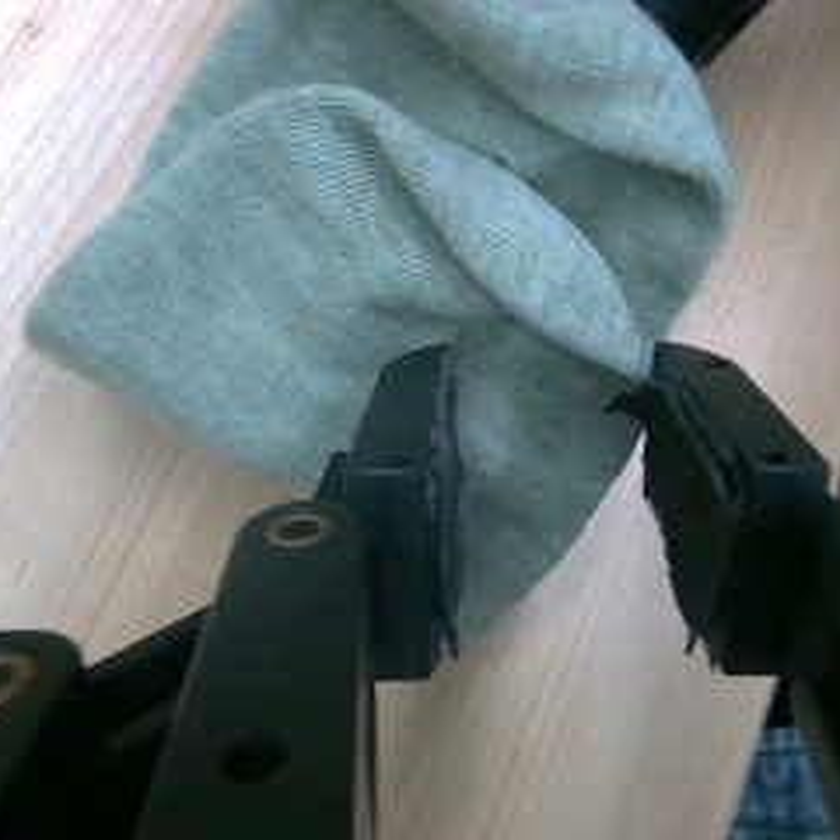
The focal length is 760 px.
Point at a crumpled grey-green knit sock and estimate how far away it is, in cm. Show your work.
Pixel: (460, 229)
Edge pixels: (191, 81), (637, 376)
Size in the image = √((637 - 191)² + (376 - 81)²) = 535 px
True size ≈ 6.8 cm
Distance from the camera = focal length × true size / size in the image = 760 × 6.8 / 535 = 9.7 cm
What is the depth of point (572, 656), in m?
0.13
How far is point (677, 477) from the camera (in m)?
0.09
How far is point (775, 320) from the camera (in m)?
0.15
